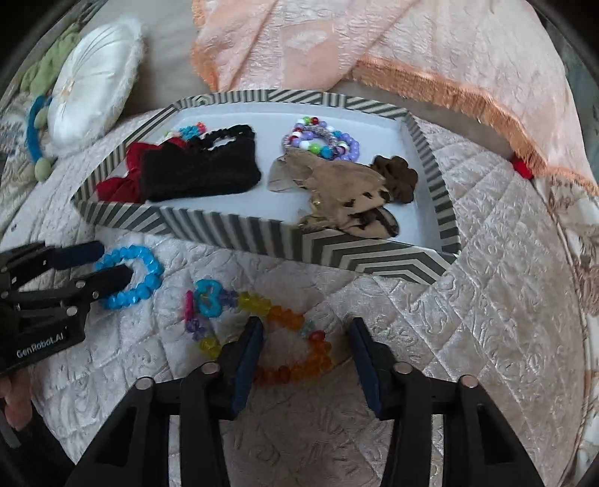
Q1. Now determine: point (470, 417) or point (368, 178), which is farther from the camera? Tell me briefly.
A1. point (368, 178)

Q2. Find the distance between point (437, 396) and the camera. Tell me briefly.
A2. 61 millimetres or so.

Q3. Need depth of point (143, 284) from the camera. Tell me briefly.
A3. Depth: 125 millimetres.

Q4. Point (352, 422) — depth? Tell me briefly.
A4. Somewhere near 93 millimetres.

